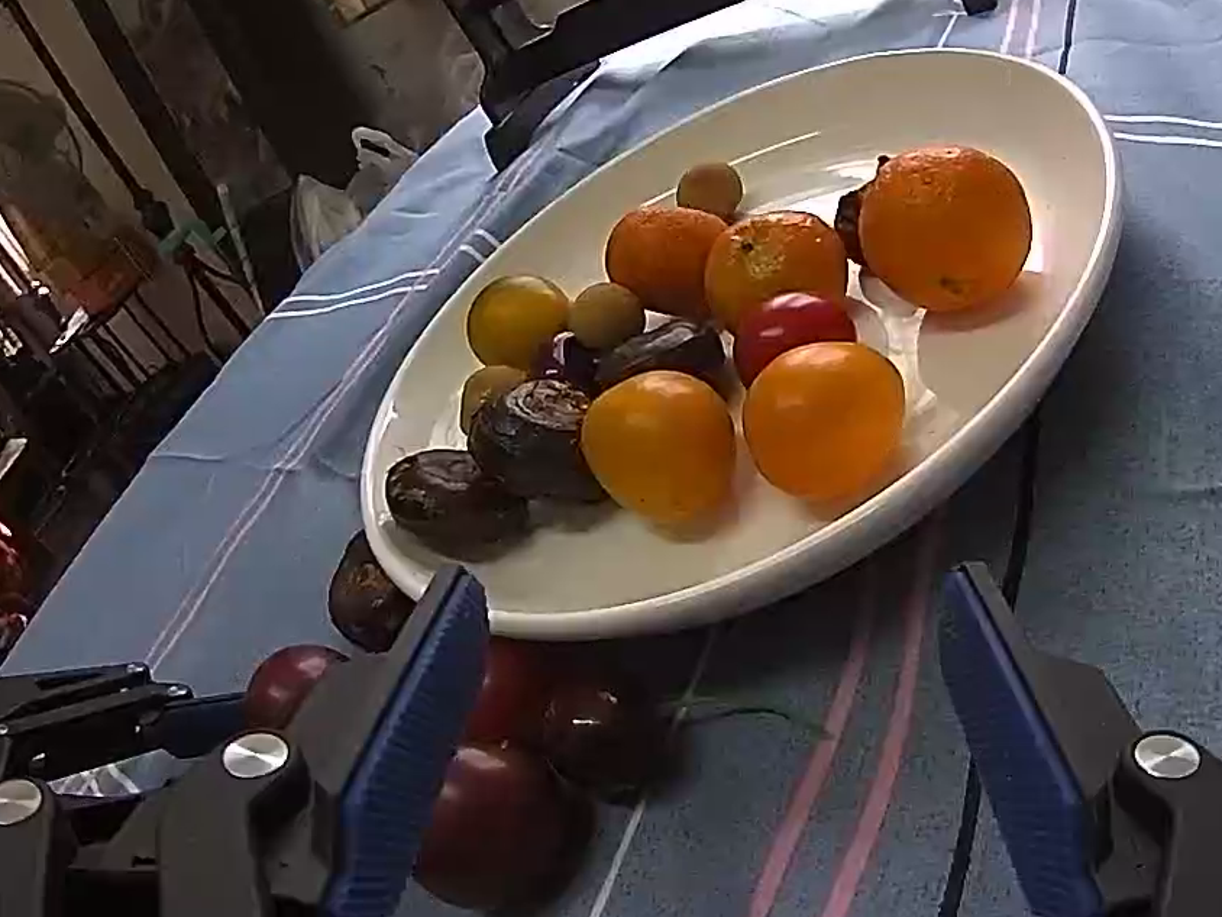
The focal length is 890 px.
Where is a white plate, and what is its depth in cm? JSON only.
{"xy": [802, 141], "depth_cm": 34.2}
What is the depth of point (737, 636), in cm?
20.0
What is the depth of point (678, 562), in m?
0.22
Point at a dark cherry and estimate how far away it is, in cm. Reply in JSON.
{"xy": [506, 840], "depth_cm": 15.5}
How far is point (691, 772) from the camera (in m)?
0.17
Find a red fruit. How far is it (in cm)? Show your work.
Location: (795, 317)
Edge pixels: (735, 350), (843, 305)
Apparent span = √((843 - 735)² + (350 - 305)²) = 117 px
True span ≈ 3.0 cm
Distance = focal length · true span / apparent span = 890 · 3.0 / 117 = 22.8 cm
